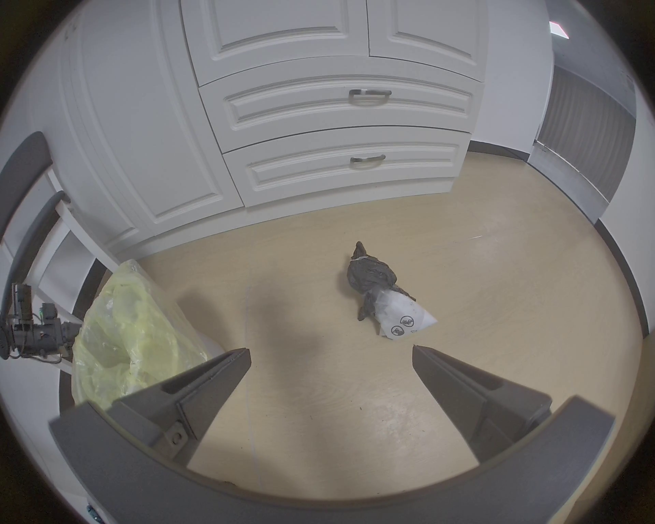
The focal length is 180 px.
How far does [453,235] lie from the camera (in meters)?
0.484

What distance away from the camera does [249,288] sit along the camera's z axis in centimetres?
43.6

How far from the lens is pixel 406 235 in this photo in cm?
50.0

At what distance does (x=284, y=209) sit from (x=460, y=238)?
22.90 inches

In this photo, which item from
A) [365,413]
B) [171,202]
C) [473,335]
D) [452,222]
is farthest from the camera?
[452,222]

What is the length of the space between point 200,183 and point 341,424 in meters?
0.674

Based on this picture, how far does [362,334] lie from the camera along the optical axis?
34.4 centimetres

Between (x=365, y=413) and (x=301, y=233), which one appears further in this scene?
(x=301, y=233)

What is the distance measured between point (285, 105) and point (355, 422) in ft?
2.192

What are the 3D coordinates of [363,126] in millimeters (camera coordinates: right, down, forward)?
(95, -361, 393)

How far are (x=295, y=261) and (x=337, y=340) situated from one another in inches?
9.35

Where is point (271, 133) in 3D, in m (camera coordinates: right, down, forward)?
(-0.140, -0.323, 0.370)

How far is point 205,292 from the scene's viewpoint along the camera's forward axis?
43.8 centimetres

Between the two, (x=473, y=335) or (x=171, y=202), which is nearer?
(x=473, y=335)

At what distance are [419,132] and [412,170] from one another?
5.17 inches

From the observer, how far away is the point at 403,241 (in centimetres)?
48.6

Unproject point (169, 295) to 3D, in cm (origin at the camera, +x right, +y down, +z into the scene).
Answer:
(-49.9, 10.4, 43.7)

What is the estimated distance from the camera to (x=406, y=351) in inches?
12.25

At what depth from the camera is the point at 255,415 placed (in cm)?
25.8

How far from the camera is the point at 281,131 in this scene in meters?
0.373

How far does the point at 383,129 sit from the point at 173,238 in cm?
80.8

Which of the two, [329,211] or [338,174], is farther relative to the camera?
[329,211]

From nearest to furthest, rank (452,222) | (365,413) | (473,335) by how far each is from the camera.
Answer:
(365,413) → (473,335) → (452,222)
